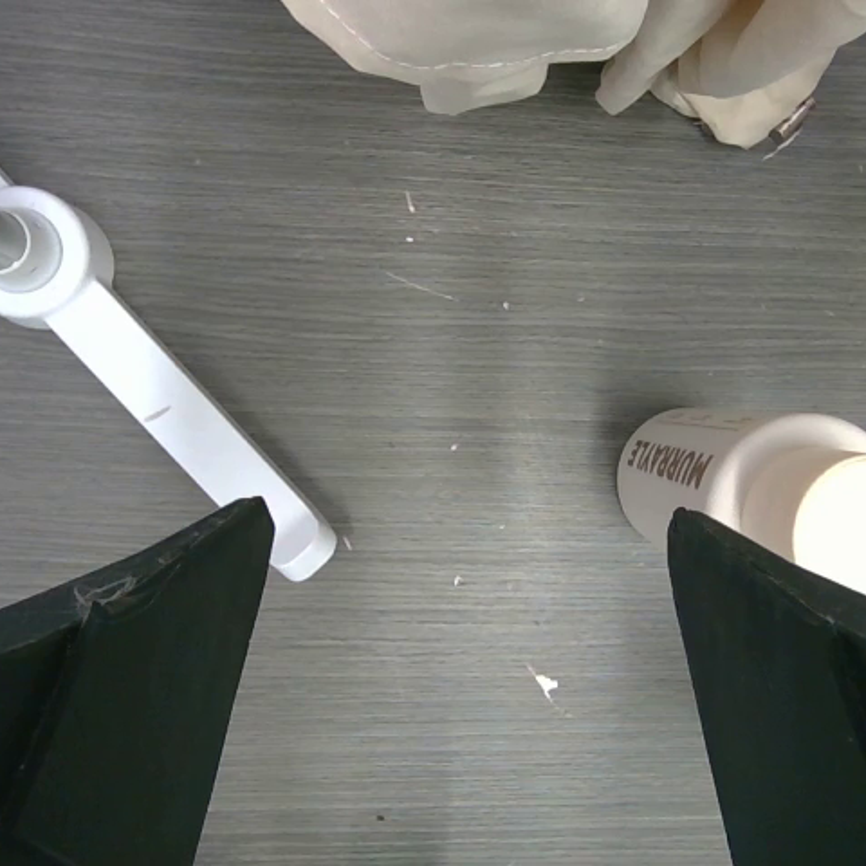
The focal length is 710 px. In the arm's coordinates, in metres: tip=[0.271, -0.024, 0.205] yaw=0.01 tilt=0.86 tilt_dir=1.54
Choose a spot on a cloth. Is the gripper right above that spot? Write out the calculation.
Cloth: pixel (475, 46)
Going straight down, the gripper lands at: (449, 463)
Gap right in the image ≈ -0.001 m
Gap up in the image ≈ 0.086 m
Image right, in the arm's axes = (cos(yaw), sin(yaw)) = (cos(0.01), sin(0.01)) = (1.000, 0.010)
Image up, in the arm's axes = (-sin(yaw), cos(yaw)) = (-0.010, 1.000)
Move = gap right · image right + gap up · image up = -0.001 · (1.000, 0.010) + 0.086 · (-0.010, 1.000) = (-0.002, 0.086) m
New position = tip + move = (0.271, -0.024) + (-0.002, 0.086) = (0.269, 0.062) m
Distance to move = √((-0.002)² + 0.086²) = 0.086 m
Lined up (within 0.02 m)? 0.086 ≥ 0.02, so no
